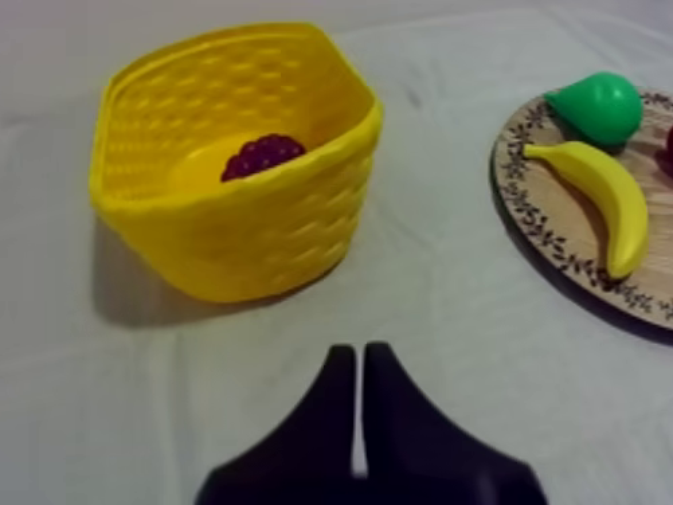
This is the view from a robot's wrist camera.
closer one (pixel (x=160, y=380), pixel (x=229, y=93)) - Pixel (x=160, y=380).
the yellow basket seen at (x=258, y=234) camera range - 11.9 inches.
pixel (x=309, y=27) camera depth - 16.4 inches.
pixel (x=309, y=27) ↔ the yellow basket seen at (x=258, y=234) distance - 8.5 inches.
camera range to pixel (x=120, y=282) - 15.3 inches.
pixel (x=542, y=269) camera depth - 13.8 inches.
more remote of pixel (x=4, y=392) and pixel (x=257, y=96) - Pixel (x=257, y=96).
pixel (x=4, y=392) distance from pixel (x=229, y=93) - 12.9 inches.
